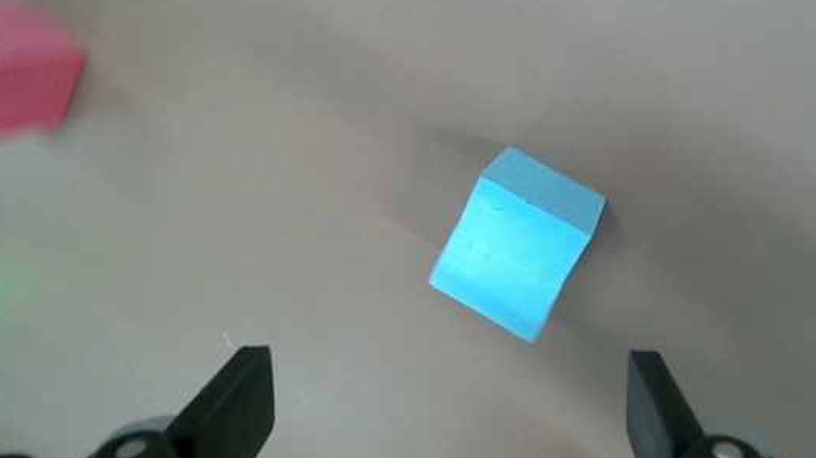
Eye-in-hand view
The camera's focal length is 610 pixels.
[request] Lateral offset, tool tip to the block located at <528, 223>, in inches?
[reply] Right 1.0 in.
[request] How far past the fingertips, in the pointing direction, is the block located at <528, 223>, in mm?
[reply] Roughly 111 mm.
